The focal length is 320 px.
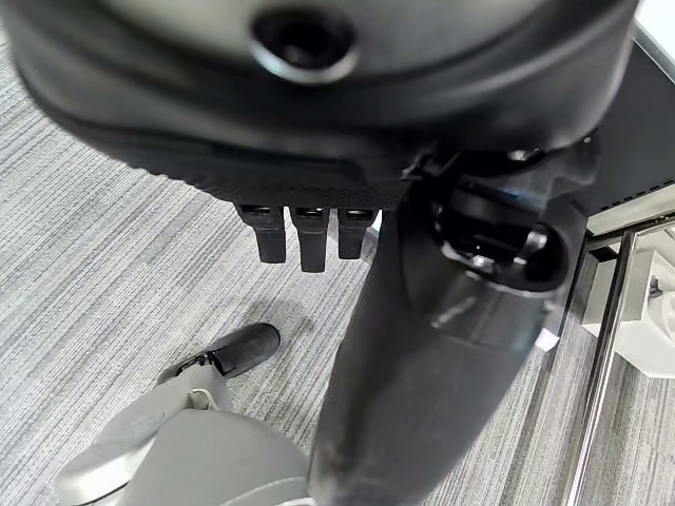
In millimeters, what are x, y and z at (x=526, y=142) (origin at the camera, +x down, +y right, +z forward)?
(-23, 33, 61)

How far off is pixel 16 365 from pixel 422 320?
717 mm

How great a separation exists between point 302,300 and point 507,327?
600mm

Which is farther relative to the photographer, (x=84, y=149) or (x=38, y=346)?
(x=84, y=149)

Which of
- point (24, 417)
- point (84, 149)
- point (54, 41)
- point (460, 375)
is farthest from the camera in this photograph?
point (84, 149)

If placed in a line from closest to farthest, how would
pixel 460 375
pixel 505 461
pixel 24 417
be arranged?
pixel 460 375, pixel 24 417, pixel 505 461

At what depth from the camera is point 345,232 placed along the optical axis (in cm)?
14.6

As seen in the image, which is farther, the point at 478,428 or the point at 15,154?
the point at 15,154

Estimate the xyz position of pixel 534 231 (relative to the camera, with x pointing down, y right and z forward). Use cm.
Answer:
(-0.7, 3.8, 6.6)

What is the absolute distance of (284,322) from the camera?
62.7cm

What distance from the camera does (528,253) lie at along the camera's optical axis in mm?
65

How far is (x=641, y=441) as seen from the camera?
0.81 m

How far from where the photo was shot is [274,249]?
0.16 meters

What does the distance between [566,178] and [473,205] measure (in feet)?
0.08

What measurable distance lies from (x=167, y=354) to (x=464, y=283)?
0.63m

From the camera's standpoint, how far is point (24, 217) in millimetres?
546

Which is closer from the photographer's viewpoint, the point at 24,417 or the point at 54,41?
the point at 54,41

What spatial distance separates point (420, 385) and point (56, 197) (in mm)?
747

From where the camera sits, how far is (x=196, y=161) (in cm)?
6.3

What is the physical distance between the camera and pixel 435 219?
6.9cm

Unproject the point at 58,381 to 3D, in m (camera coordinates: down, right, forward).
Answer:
(0.187, -0.476, 0.512)

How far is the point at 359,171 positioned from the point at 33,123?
819 millimetres

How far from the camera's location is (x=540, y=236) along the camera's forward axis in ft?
0.22
